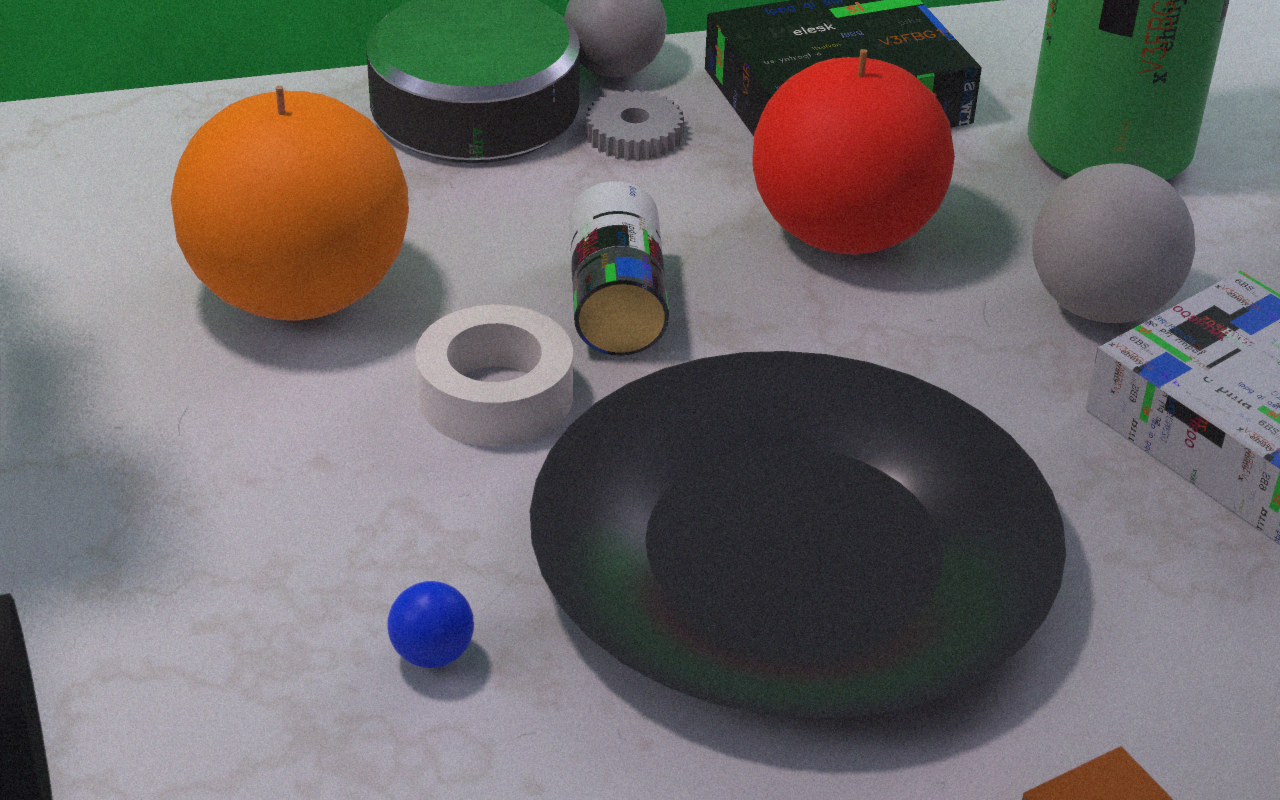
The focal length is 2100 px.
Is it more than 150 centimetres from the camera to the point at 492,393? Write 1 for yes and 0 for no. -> 0
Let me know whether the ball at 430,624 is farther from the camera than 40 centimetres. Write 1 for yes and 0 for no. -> 1
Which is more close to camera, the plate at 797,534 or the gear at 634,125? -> The plate
